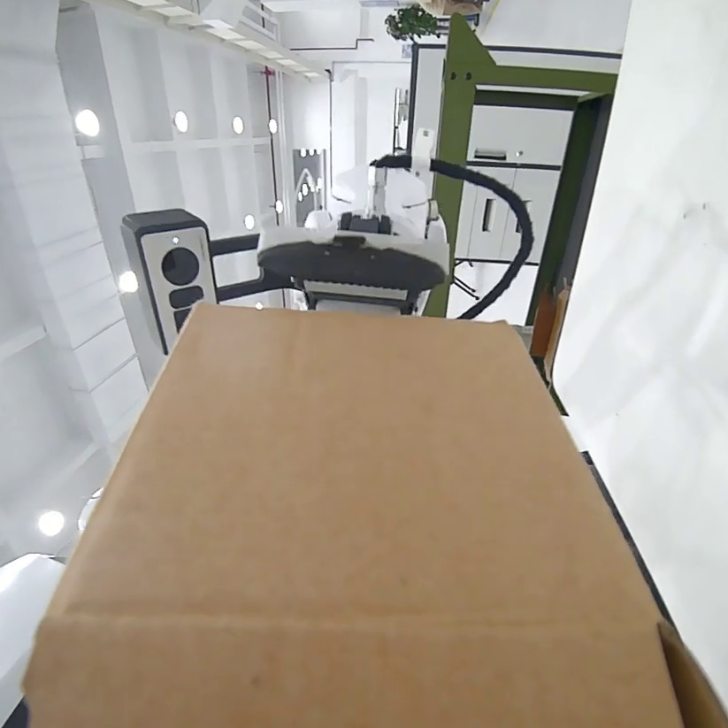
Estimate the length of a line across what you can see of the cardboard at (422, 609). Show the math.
Real size ≈ 9.4 cm
Edge pixels: (49, 609), (655, 609)
Size in pixels = 655 − 49 = 606 px
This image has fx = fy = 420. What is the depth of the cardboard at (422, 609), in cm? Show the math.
Depth = focal length × real size / size in pixels = 420 × 9.4 / 606 = 6.5 cm
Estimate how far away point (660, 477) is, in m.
0.319
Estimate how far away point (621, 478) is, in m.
0.378
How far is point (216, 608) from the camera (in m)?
0.062
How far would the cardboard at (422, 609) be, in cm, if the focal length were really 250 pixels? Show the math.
Depth = focal length × real size / size in pixels = 250 × 9.4 / 606 = 3.9 cm
